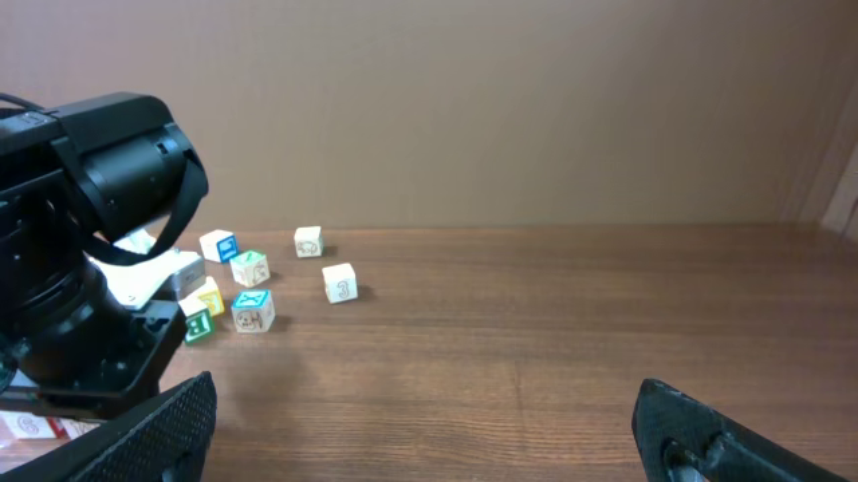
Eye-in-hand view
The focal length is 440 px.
Along the gripper's forward direction, how far do the fingertips have left to the baseball cube at [255, 315] in inches? 10.7
What lateral offset separates the baseball cube at [255, 315] from the gripper's fingertips in inches? left 6.4
